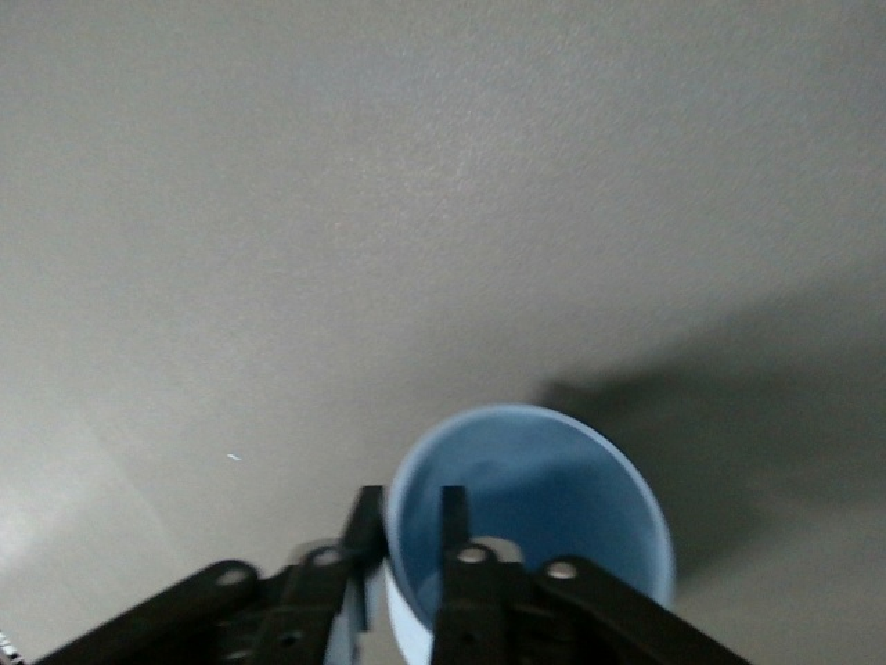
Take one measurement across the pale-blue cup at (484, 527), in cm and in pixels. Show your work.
True span ≈ 7.4 cm
Endpoints: (390, 550), (649, 489)
Span in pixels = √((649 - 390)² + (550 - 489)²) = 266 px
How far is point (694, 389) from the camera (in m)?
0.165
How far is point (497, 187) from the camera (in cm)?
16.9
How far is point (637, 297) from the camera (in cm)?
16.2
